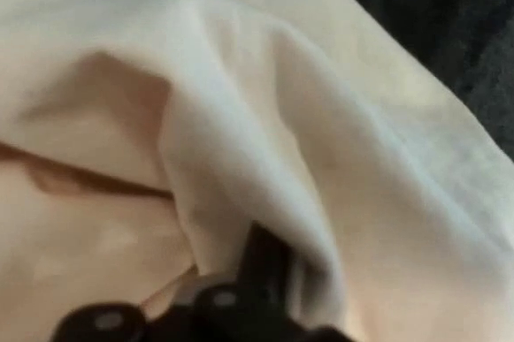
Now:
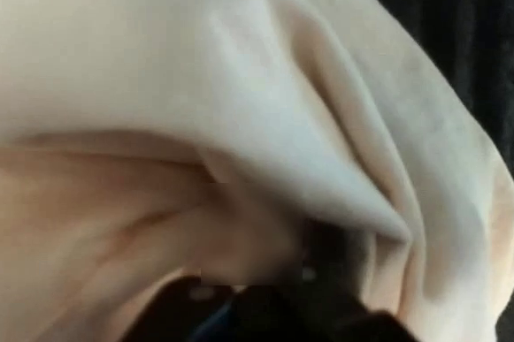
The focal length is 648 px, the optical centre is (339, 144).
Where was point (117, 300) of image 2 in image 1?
out of view
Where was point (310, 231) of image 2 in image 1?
moved
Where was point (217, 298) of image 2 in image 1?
on the gripper
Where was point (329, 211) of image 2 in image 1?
moved
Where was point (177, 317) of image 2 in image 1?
on the gripper
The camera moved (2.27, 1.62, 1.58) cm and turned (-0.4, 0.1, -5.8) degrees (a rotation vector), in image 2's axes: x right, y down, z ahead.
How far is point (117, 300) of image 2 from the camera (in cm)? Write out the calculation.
Match in image 1: out of view, so can't triangulate
Depth by eye ≈ 14.5 cm
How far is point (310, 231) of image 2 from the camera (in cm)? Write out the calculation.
Match in image 1: it moved, so can't triangulate
Depth by eye ≈ 15.2 cm
